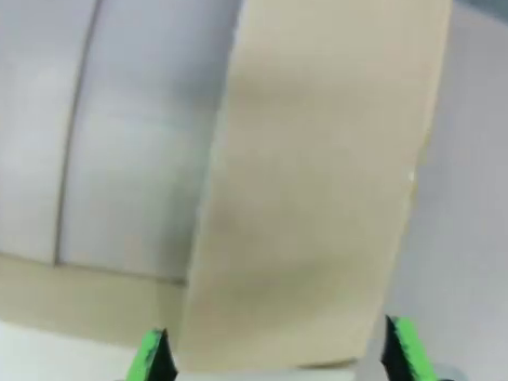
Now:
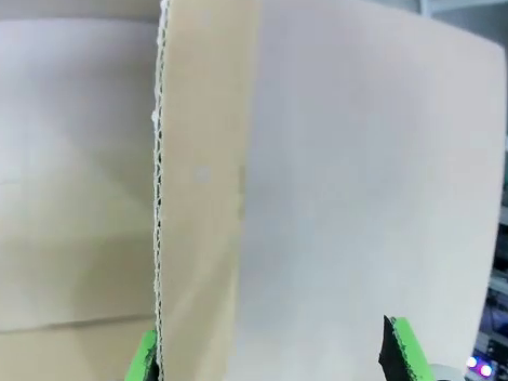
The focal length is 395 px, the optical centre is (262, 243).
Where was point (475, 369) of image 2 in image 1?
out of view
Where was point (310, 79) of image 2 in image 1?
[482, 100]
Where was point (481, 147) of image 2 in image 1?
out of view
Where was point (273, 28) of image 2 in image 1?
[455, 44]
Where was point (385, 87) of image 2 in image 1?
out of view
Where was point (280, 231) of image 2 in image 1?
[430, 242]
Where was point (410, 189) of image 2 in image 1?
out of view
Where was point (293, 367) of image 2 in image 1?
out of view
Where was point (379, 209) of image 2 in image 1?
out of view
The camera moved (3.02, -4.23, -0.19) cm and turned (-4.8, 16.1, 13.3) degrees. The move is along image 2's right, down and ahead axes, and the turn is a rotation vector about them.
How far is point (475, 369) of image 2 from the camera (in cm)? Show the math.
Same point in image 1: out of view, so can't triangulate
Depth by eye ≈ 180.2 cm
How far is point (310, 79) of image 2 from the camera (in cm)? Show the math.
Same point in image 1: (482, 100)
Lens distortion: too large to triangulate
Depth by eye ≈ 33.5 cm
